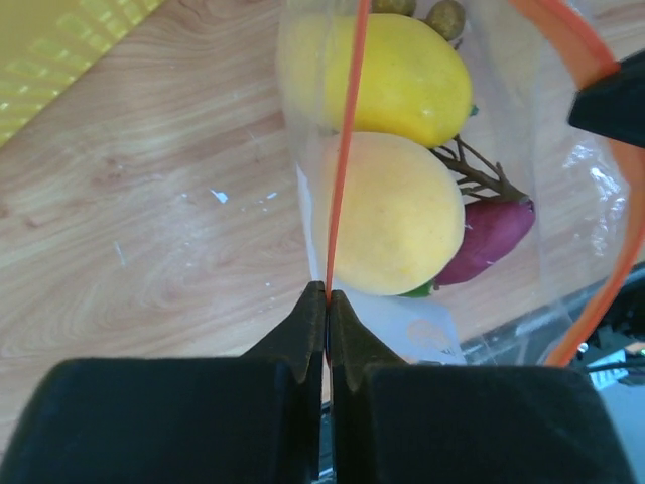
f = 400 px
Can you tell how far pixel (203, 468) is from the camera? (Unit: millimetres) Approx. 29 millimetres.
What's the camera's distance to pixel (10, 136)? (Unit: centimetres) Approx. 27.3 centimetres.
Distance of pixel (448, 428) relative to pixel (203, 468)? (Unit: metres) Approx. 0.019 metres.
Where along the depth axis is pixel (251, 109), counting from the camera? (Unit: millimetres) Approx. 310 millimetres.
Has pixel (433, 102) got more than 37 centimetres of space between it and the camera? No.
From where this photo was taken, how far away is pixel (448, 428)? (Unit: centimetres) Approx. 3.1 centimetres.
